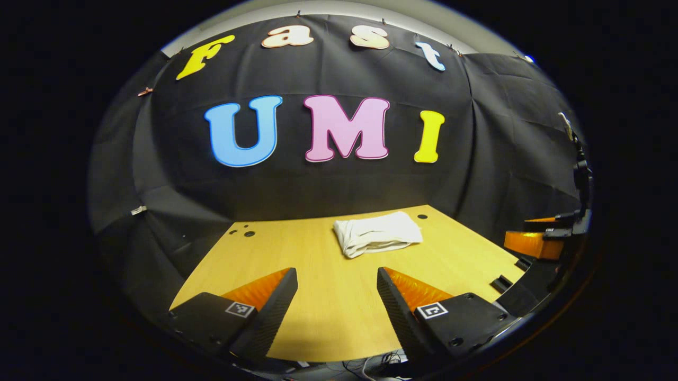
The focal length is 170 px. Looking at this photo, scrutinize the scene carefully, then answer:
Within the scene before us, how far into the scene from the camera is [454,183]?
82.0 cm

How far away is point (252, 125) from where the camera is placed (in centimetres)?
53.6

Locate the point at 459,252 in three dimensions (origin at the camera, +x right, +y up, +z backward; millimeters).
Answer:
(429, -231, -459)

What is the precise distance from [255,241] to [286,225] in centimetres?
17.4

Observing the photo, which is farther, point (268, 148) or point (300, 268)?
point (268, 148)

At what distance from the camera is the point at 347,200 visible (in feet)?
2.545

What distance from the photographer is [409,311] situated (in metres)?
0.067

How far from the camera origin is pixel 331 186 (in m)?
0.724

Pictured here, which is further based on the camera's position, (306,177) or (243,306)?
(306,177)

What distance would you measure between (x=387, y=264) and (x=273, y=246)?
41.7 centimetres

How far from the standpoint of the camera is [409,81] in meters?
0.533

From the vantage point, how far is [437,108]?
604 mm

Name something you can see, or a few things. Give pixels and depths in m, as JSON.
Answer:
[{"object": "table", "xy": [328, 317], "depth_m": 0.293}]

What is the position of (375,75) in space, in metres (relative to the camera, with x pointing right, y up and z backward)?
(0.148, 0.553, -0.514)

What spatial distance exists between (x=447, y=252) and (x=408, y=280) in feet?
1.703

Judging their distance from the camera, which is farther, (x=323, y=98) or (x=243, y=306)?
(x=323, y=98)

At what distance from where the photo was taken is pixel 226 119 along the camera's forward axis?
49.6cm

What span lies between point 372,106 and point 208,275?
0.926 meters
